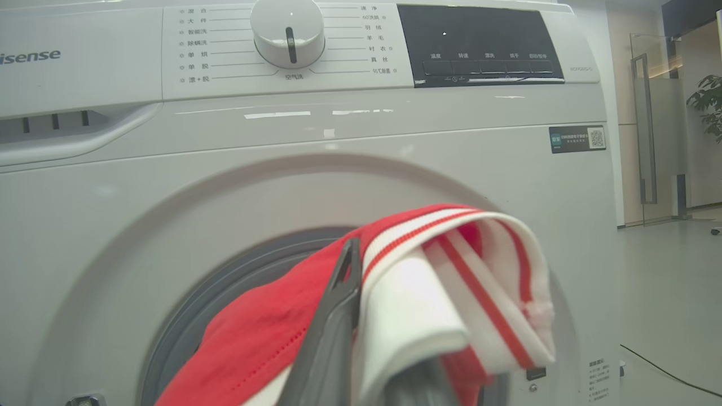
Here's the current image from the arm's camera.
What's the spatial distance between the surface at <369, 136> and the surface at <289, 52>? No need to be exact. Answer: 0.08 m.
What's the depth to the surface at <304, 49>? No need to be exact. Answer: 0.19 m.
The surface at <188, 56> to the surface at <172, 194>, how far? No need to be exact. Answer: 0.10 m.
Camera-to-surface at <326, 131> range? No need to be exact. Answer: 0.21 m.
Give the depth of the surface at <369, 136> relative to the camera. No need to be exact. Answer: 0.21 m.
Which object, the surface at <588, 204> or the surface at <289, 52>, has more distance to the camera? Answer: The surface at <588, 204>.
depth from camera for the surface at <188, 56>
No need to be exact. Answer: 0.19 m.
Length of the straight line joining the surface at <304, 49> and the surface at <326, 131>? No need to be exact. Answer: 0.06 m.
